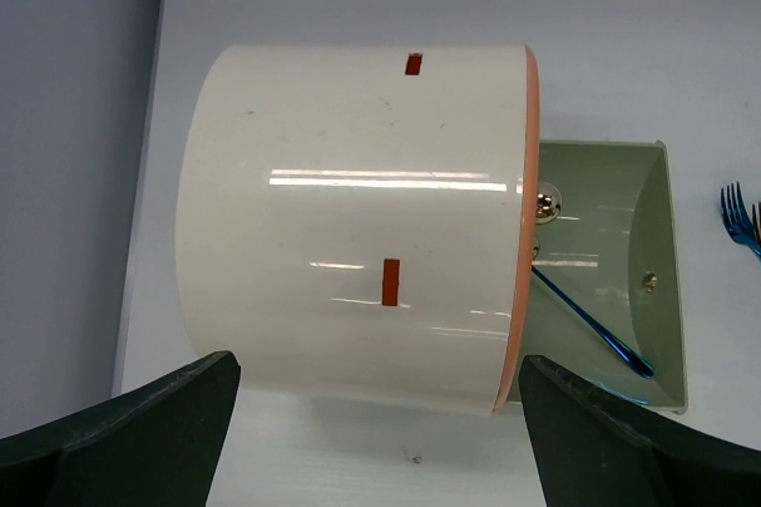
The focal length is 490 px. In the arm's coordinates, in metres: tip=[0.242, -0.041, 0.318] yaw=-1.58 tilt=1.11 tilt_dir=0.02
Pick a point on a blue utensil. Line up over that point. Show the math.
Blue utensil: pixel (631, 357)
Going straight down, the gripper lands at: (394, 385)
Error right in the picture ≈ 0.193 m
Error up in the picture ≈ 0.038 m
Picture right, in the arm's axes = (cos(yaw), sin(yaw)) = (cos(-1.58), sin(-1.58)) = (-0.009, -1.000)
Picture up, in the arm's axes = (-sin(yaw), cos(yaw)) = (1.000, -0.009)
Move = error right * picture right + error up * picture up = 0.193 * (-0.009, -1.000) + 0.038 * (1.000, -0.009) = (0.036, -0.193) m
New position = tip + move = (0.242, -0.041) + (0.036, -0.193) = (0.278, -0.234) m
Length of the move = sqrt(0.036^2 + (-0.193)^2) = 0.196 m
Lined up to begin with (within 0.02 m)? 0.196 >= 0.02, so no
